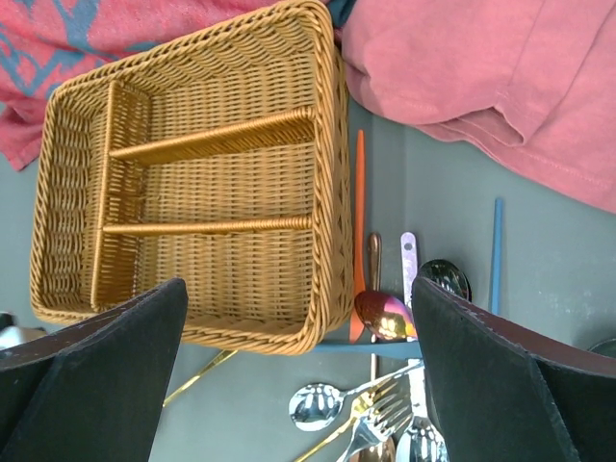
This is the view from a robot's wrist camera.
In standard pixel coordinates, does the orange chopstick located at column 356, row 329 have a larger x-coordinate than the blue chopstick located at column 497, row 244? Format: JSON
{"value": "no"}
In a horizontally flipped copy of this image, which side of the orange chopstick located at column 356, row 329 would the blue chopstick located at column 497, row 244 be on, right or left? Format: JSON
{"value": "left"}
